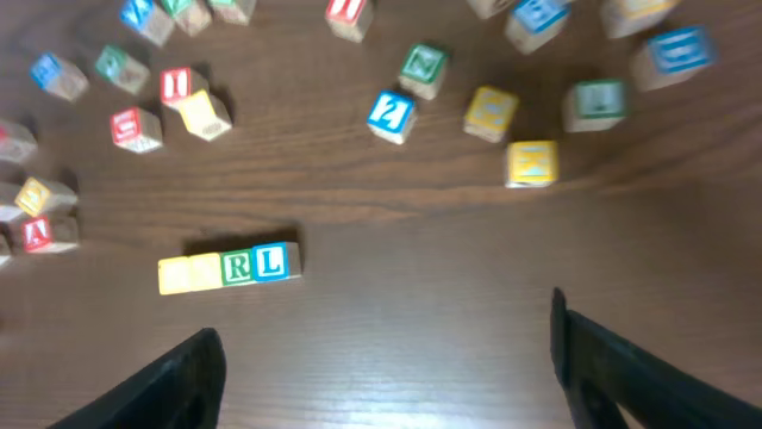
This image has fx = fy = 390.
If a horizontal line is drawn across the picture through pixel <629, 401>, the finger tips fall above it.
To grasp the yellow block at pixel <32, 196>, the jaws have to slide left.
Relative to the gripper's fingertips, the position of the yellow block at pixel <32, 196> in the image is higher.
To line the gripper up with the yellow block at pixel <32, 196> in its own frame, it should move 13.3 inches left and 2.7 inches down.
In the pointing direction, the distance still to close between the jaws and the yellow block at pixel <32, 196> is 10.7 inches.
